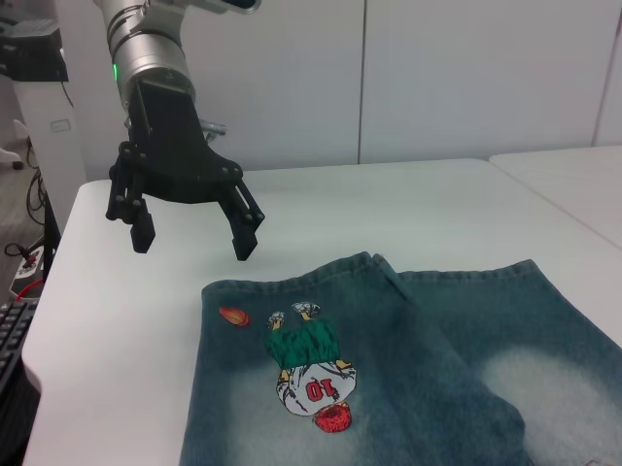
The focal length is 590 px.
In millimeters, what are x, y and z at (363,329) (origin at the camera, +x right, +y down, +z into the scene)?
(39, 79, 490)

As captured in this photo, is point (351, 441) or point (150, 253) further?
point (150, 253)

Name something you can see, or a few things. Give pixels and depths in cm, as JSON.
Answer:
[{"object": "orange ball", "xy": [234, 315], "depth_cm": 50.9}, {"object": "keyboard", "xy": [12, 340], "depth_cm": 52.8}]

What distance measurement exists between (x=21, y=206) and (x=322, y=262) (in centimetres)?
205.0

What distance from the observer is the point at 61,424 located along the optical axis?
40.0 centimetres

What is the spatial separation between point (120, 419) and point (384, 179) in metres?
0.519

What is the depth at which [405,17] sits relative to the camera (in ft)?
2.619

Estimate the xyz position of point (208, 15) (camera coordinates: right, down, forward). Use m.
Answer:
(-0.138, -0.280, 0.754)

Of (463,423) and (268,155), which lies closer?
(463,423)

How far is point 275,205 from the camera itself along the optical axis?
0.739m

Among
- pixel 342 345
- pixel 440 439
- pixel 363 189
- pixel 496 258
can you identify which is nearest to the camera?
pixel 440 439

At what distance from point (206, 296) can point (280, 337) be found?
3.58 inches

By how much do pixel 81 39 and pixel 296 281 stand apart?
0.446 meters

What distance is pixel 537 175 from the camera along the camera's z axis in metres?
0.833

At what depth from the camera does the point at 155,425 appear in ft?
1.307

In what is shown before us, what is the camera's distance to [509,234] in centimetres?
66.0

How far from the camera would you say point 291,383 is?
431mm

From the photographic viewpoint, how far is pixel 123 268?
23.27 inches
